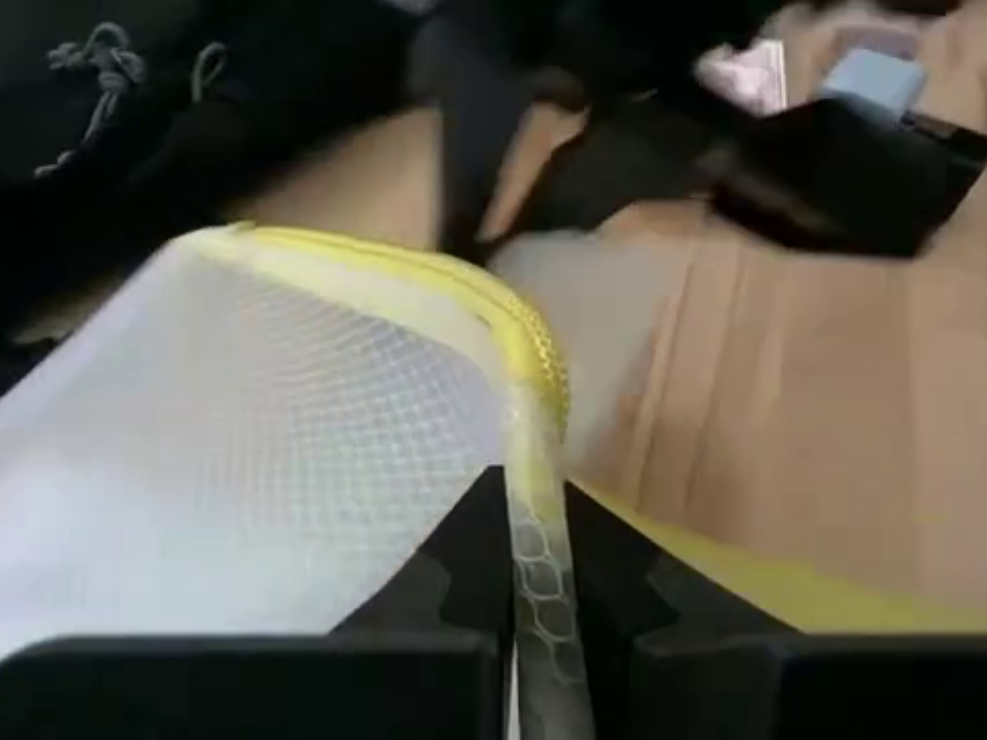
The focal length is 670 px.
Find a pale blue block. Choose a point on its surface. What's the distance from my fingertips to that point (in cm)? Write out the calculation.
Where the fingertips would meet: at (520, 492), depth ≈ 11.0 cm
Pale blue block: at (874, 79), depth ≈ 31.9 cm
Forward = object depth - fingertip depth = 31.9 - 11.0 = 20.9 cm
Right of the fingertips ≈ 19.1 cm
Down from the fingertips ≈ -16.3 cm
Straight-line distance = √(forward² + right² + down²) = √(20.9² + 19.1² + (-16.3)²) = 32.7 cm
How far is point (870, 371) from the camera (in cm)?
24.9
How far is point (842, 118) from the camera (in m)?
0.152
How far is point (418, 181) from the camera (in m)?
0.323
